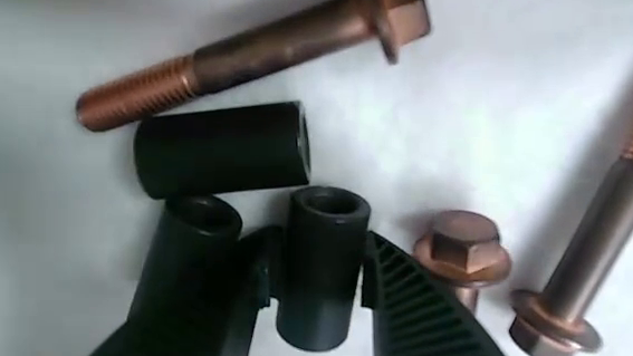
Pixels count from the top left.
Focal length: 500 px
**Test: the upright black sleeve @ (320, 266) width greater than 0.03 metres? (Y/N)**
N.

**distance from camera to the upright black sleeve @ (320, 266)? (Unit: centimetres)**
I'd say 12.3 centimetres.

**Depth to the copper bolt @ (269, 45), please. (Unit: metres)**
It's 0.112 metres away.

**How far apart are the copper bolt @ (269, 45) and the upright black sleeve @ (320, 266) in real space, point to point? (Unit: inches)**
Straight line: 2.1 inches.

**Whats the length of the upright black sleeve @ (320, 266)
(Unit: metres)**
0.043 metres, roughly.

